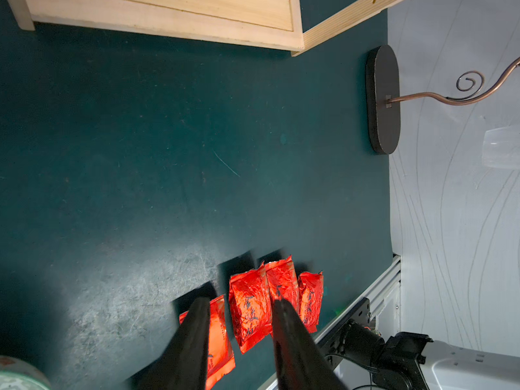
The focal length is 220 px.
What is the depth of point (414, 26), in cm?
49.5
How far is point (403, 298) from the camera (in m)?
0.625
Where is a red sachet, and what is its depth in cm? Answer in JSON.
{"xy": [221, 362], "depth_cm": 25.2}
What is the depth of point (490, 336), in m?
0.502
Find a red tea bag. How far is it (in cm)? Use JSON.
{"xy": [249, 295], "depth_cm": 26.5}
